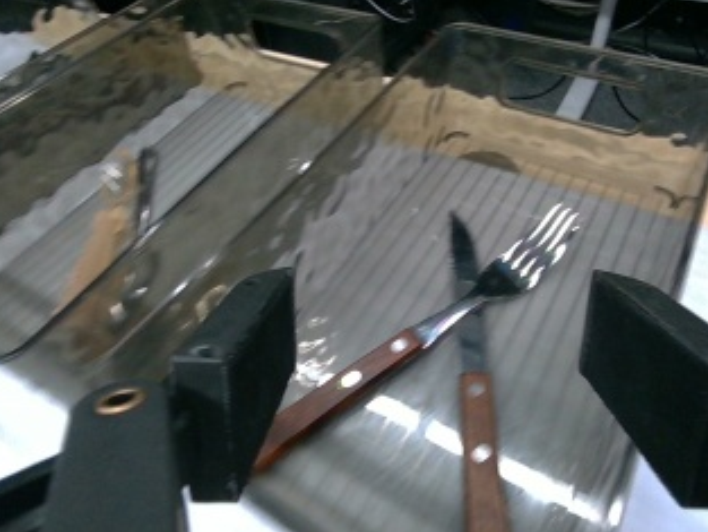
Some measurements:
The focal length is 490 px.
* **the wood-handled fork at pixel (444,320) z distance from camera:** 24.4cm.
* **camera proximity the surface at (661,55) vs the wood-handled knife at pixel (469,376):** The wood-handled knife at pixel (469,376).
* **the bin at pixel (636,118) depth from viewpoint:** 26.0cm.
* **the surface at (279,460) depth (from camera):** 21.5cm.
* **deeper object, the surface at (686,494) vs the surface at (222,150):** The surface at (222,150).
* **the surface at (41,109) depth:** 31.9cm.
